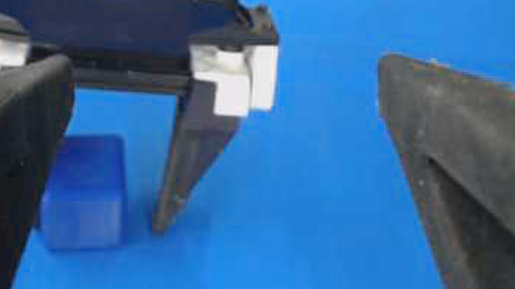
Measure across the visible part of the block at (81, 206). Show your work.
Actual size ≈ 5.2 cm
Edge pixels: (81, 136), (81, 249)
Size in pixels = 249 − 136 = 113 px
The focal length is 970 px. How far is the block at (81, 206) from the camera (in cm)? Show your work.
Distance from the camera = focal length × actual size ÷ size in pixels = 970 × 5.2 ÷ 113 = 44.6 cm
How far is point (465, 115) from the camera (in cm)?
12.1
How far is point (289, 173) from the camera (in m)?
0.513
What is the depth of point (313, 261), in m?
0.471
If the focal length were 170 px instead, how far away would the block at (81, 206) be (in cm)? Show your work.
Distance from the camera = focal length × actual size ÷ size in pixels = 170 × 5.2 ÷ 113 = 7.8 cm
